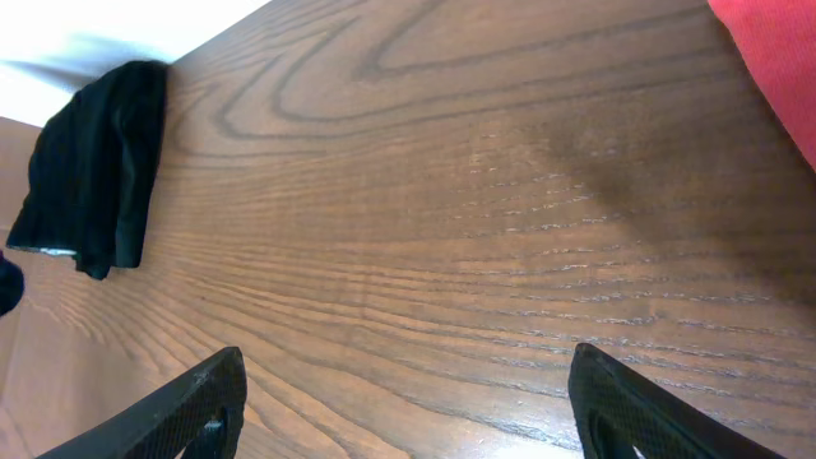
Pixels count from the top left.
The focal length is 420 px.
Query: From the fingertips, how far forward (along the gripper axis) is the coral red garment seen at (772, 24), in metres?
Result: 0.075 metres.
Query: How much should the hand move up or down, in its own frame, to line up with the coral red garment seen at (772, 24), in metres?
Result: 0.076 metres up.
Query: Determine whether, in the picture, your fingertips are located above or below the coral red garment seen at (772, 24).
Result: Below.
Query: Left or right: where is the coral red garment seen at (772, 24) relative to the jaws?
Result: Right.
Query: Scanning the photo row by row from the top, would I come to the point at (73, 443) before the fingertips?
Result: No.
